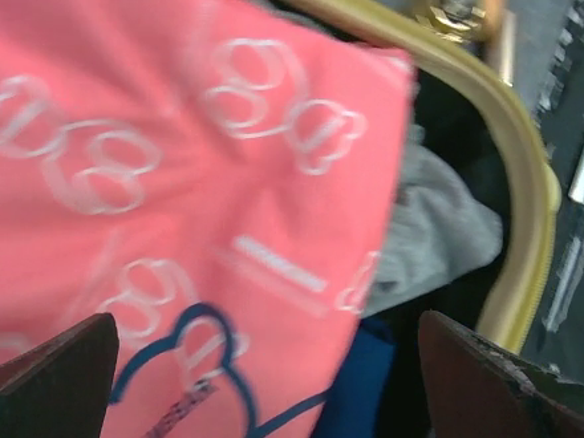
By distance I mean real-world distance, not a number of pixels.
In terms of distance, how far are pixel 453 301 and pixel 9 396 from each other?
9.64 inches

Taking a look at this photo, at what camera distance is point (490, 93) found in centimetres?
25.2

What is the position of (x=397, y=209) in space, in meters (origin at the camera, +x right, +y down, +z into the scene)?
(0.054, -0.005, 0.268)

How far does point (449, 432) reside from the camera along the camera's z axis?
0.395 feet

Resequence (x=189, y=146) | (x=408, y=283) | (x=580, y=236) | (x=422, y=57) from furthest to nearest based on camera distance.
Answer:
(x=580, y=236) > (x=408, y=283) > (x=422, y=57) > (x=189, y=146)

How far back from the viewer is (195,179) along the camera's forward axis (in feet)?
0.734

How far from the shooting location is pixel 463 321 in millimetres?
277

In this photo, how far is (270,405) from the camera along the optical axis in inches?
8.64

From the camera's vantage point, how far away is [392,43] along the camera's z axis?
24.2 cm

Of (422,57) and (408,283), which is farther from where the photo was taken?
(408,283)

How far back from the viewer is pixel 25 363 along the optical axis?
0.330ft

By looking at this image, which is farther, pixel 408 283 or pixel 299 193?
pixel 408 283

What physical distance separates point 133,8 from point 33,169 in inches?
2.81

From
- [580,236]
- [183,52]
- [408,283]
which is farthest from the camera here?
[580,236]

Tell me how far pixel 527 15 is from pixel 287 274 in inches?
11.31

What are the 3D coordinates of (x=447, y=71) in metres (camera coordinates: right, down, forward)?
(0.073, -0.069, 0.252)

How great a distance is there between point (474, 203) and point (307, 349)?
0.117m

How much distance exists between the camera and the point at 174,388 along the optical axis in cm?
21.7

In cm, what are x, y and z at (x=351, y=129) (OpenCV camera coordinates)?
(2.4, -3.6, 21.5)

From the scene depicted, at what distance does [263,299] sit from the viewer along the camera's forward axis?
0.221 metres

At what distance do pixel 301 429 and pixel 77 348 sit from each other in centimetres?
14.4

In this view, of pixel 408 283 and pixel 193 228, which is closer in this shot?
pixel 193 228

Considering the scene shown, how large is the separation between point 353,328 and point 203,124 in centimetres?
11.4
